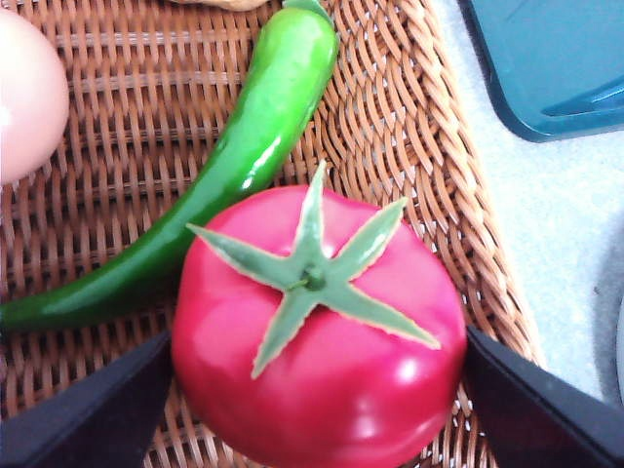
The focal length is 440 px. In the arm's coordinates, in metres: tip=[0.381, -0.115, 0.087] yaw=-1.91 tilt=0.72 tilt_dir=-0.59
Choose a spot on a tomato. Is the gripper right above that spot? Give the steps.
Tomato: at (317, 332)
Spot straight below the gripper: (322, 340)
Error right in the image ≈ -0.007 m
Error up in the image ≈ 0.000 m
Image right, in the arm's axes = (cos(yaw), sin(yaw)) = (cos(-1.91), sin(-1.91)) = (-0.333, -0.943)
Image up, in the arm's axes = (-sin(yaw), cos(yaw)) = (0.943, -0.333)
Move = error right × image right + error up × image up = -0.007 × (-0.333, -0.943) + 0.000 × (0.943, -0.333) = (0.002, 0.007) m
Target = tip + move = (0.381, -0.115) + (0.002, 0.007) = (0.383, -0.108) m
Length of the move = √(0.002² + 0.007²) = 0.007 m
Lined up (within 0.02 m)? 0.007 < 0.02, so yes
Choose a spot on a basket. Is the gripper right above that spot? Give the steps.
Basket: at (419, 128)
Spot straight below the gripper: (322, 340)
Error right in the image ≈ 0.035 m
Error up in the image ≈ 0.073 m
Image right, in the arm's axes = (cos(yaw), sin(yaw)) = (cos(-1.91), sin(-1.91)) = (-0.333, -0.943)
Image up, in the arm's axes = (-sin(yaw), cos(yaw)) = (0.943, -0.333)
Move = error right × image right + error up × image up = 0.035 × (-0.333, -0.943) + 0.073 × (0.943, -0.333) = (0.057, -0.057) m
Target = tip + move = (0.381, -0.115) + (0.057, -0.057) = (0.438, -0.172) m
Length of the move = √(0.057² + (-0.057)²) = 0.081 m
Lined up (within 0.02 m)? 0.081 ≥ 0.02, so no
